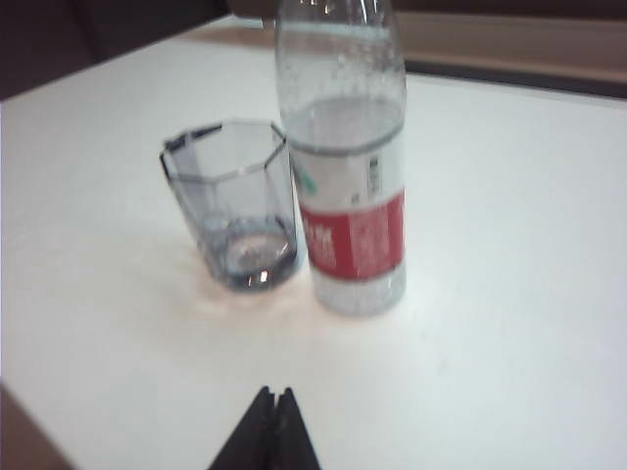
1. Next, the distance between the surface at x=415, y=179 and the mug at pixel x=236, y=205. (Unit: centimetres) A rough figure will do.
Around 20 centimetres.
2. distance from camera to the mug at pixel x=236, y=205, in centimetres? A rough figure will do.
Around 26 centimetres.
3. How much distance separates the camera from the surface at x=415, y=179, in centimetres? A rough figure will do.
Around 41 centimetres.
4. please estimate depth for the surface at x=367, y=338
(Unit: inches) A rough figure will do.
Around 11 inches.
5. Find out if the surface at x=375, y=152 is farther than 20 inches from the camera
No.
